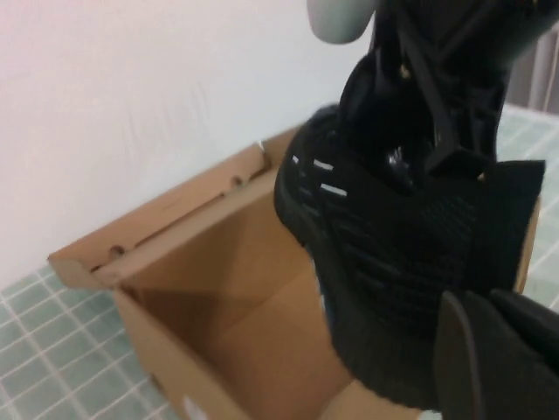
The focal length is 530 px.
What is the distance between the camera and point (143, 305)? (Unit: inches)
18.4 in.

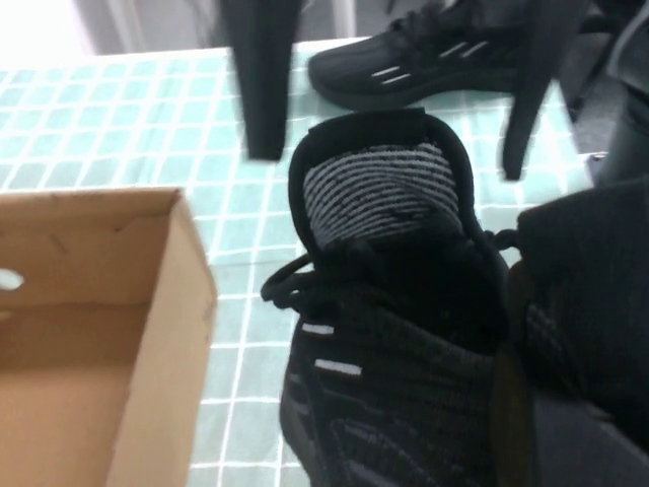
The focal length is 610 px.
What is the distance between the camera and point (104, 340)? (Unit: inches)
18.8 in.

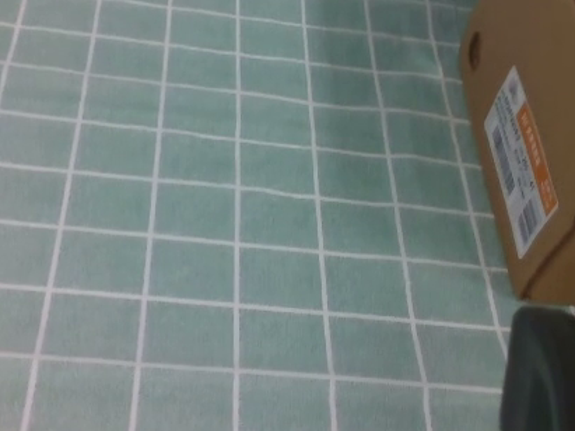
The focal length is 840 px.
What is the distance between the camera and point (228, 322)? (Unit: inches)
16.9 in.

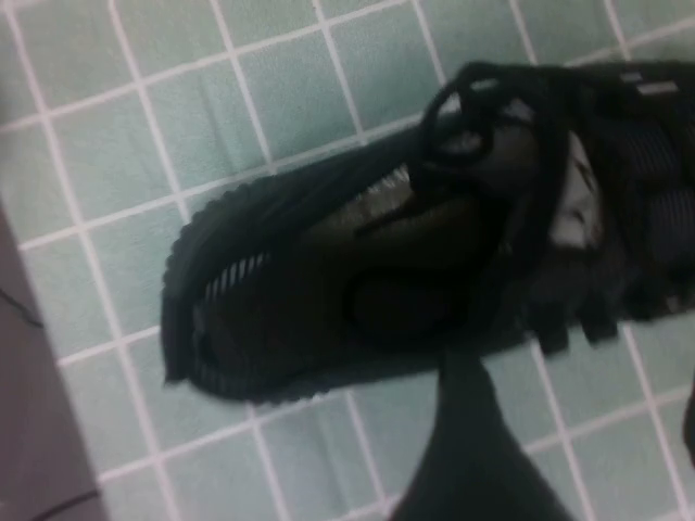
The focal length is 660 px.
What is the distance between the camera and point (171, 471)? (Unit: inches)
10.9 in.

